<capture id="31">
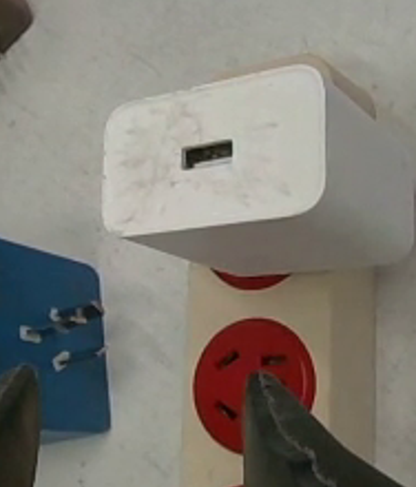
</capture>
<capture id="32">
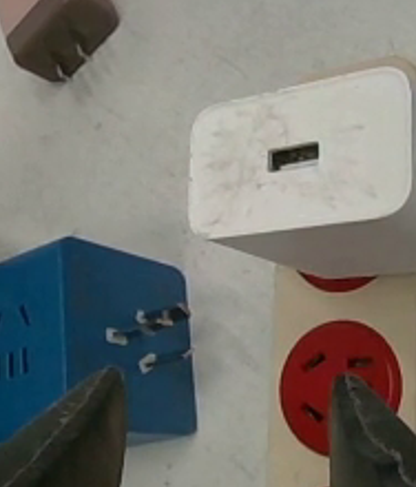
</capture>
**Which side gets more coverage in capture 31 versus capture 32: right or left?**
right

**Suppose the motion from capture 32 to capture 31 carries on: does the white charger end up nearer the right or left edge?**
left

